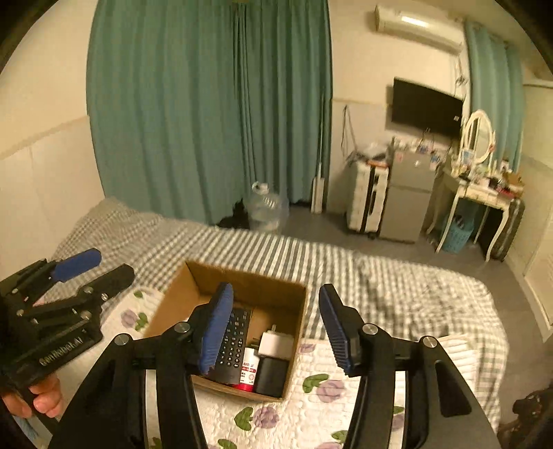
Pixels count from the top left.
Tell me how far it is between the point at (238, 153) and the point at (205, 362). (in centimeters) Around 227.1 cm, point to point.
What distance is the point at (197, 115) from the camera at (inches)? 54.1 in, roughly.
